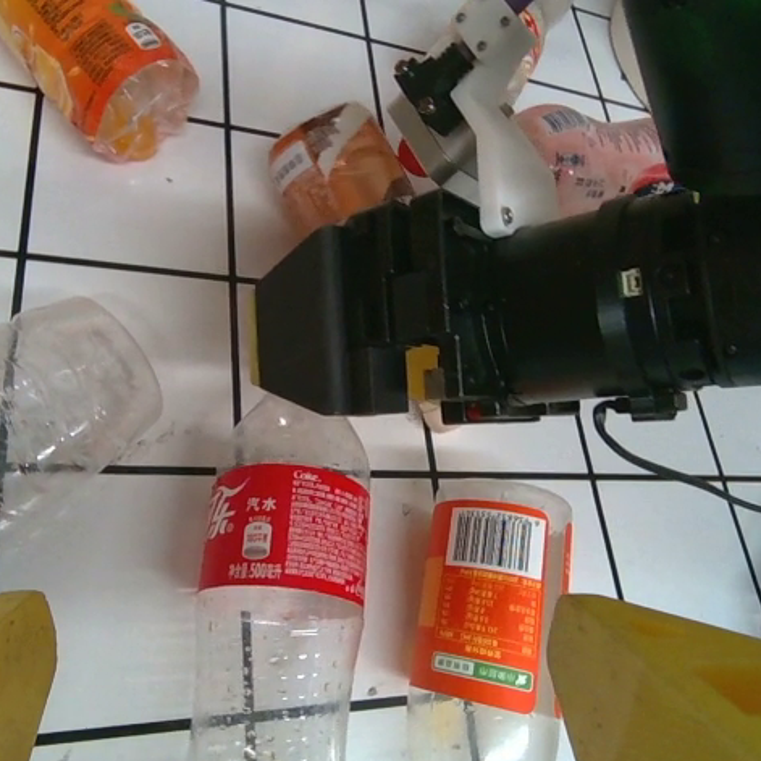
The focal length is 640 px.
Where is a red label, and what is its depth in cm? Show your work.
Pixel: (286, 524)
Edge pixels: (209, 523), (366, 539)
Size in pixels = √((366 − 209)² + (539 − 523)²) = 158 px
Physical size ≈ 5.9 cm
Depth = focal length × physical size / size in pixels = 640 × 5.9 / 158 = 23.9 cm
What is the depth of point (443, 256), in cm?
17.7
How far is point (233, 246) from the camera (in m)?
0.332
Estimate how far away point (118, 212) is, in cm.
31.7
